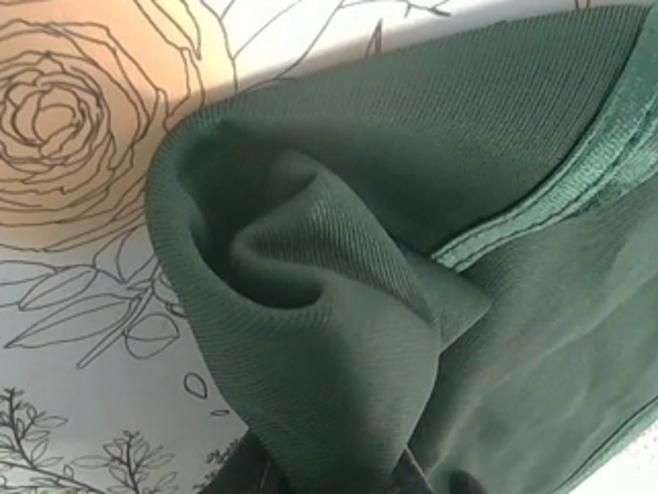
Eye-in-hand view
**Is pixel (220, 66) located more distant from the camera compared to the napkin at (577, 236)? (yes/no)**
no

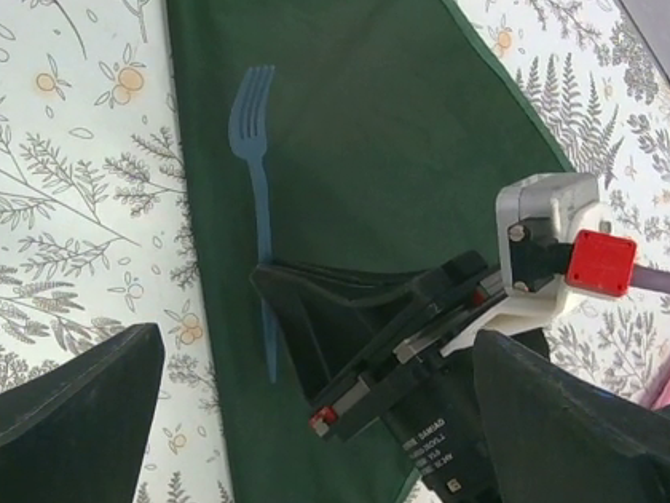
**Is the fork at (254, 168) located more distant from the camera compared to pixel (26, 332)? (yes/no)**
yes

